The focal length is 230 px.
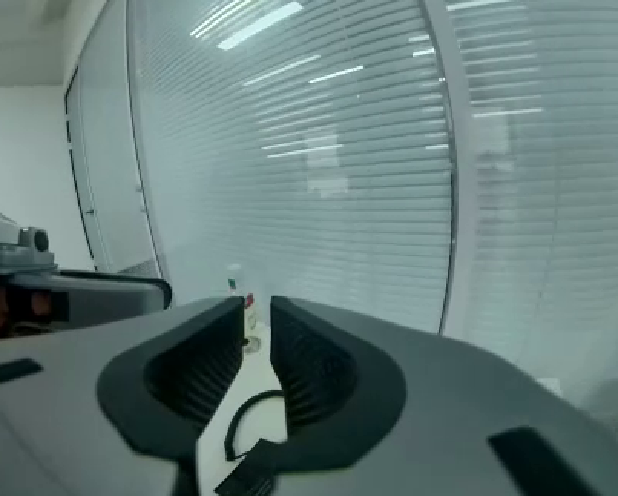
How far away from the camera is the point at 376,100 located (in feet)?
1.225

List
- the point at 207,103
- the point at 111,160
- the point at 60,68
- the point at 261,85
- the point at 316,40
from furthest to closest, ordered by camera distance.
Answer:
the point at 60,68 → the point at 111,160 → the point at 207,103 → the point at 261,85 → the point at 316,40

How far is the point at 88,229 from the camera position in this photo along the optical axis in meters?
1.833

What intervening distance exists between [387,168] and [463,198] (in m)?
0.145

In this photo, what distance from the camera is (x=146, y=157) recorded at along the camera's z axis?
76.4 centimetres

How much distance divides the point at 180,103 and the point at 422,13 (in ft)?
2.341

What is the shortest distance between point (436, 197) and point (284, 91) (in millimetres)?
381

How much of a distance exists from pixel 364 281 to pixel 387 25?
0.518 meters

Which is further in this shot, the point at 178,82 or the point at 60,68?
the point at 60,68

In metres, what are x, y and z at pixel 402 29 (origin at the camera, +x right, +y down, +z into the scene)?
(0.190, -0.366, 0.294)

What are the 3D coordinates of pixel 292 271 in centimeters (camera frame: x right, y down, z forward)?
(-4.3, 6.0, 61.4)

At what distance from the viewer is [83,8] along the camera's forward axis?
25.74 inches

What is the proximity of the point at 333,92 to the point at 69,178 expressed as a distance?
3115 mm

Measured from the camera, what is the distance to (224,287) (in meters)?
0.778

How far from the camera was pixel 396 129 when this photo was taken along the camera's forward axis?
1.255ft

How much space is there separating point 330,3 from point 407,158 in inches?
13.86

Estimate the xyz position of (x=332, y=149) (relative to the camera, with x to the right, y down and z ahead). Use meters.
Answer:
(0.052, -0.197, 0.448)

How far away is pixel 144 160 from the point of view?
773 mm

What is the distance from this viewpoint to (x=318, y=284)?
593 millimetres

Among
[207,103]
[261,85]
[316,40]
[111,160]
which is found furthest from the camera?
[111,160]

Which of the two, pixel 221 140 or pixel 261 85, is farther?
pixel 221 140

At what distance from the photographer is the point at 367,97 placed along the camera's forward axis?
1.236 ft
